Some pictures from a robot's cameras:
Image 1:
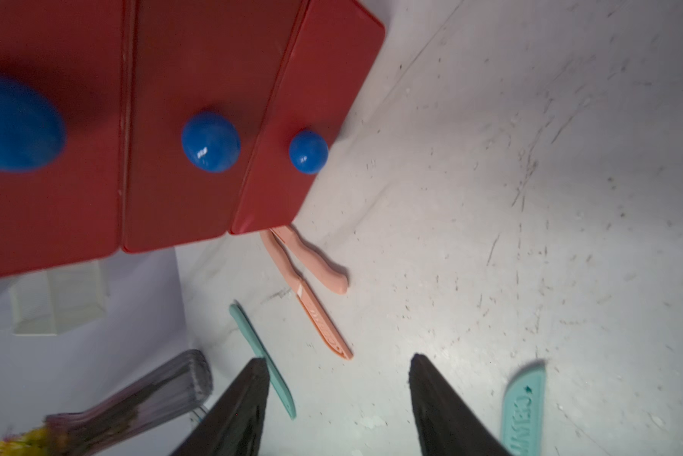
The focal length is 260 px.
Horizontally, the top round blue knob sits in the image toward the left.
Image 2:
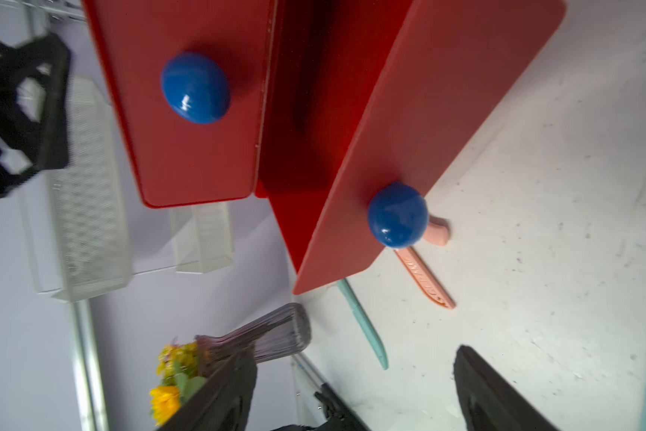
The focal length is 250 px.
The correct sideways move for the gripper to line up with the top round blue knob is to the left.
